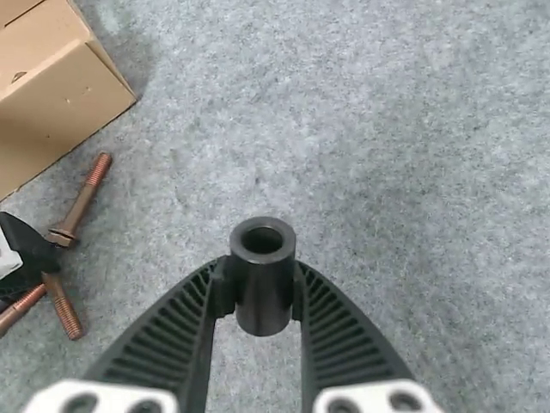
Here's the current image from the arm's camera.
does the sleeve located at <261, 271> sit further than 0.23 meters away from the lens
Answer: No.
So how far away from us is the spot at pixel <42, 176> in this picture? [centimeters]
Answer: In camera coordinates, the spot at pixel <42, 176> has a depth of 30.6 centimeters.
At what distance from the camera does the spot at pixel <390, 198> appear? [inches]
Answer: Seen from the camera, the spot at pixel <390, 198> lies at a depth of 9.7 inches.
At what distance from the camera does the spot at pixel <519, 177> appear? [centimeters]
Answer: The spot at pixel <519, 177> appears at a camera distance of 23.5 centimeters.
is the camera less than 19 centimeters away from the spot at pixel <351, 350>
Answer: Yes.
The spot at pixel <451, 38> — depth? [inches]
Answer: The spot at pixel <451, 38> sits 11.0 inches from the camera.
